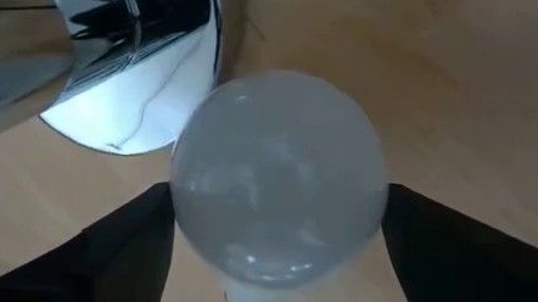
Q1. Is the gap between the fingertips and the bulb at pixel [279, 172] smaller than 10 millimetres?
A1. no

